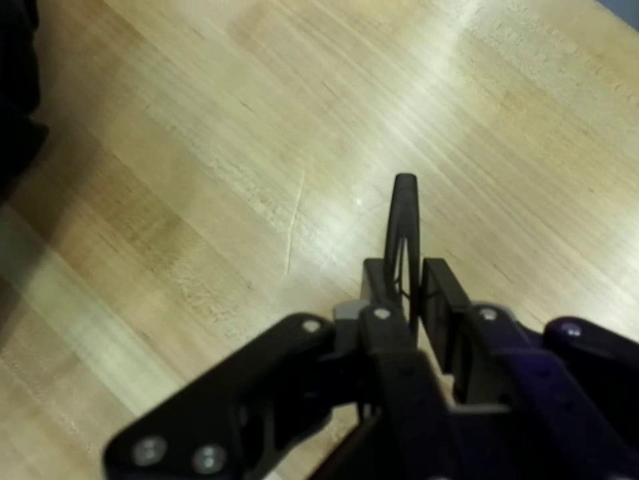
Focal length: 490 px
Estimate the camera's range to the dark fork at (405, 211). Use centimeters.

Around 17.6 cm.

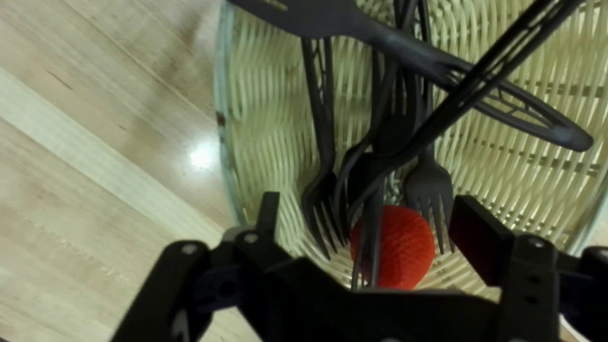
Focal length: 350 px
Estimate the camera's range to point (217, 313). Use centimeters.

Around 26.3 cm.

